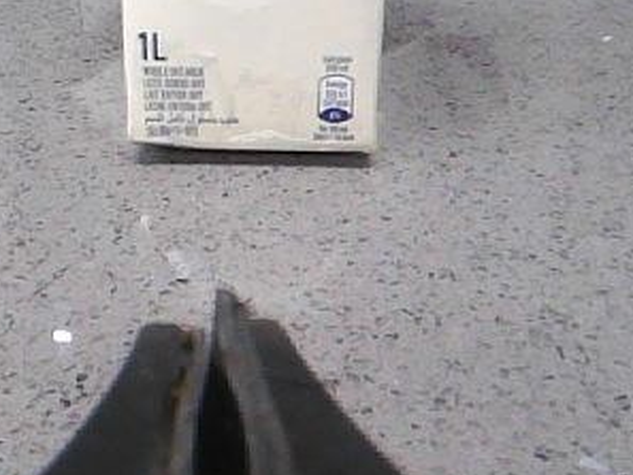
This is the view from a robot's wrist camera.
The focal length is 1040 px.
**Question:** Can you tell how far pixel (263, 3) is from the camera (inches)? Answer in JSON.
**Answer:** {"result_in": 11.1}

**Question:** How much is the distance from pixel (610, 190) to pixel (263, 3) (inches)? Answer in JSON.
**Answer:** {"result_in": 4.3}

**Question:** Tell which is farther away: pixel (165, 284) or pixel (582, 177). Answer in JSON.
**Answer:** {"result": "pixel (582, 177)"}

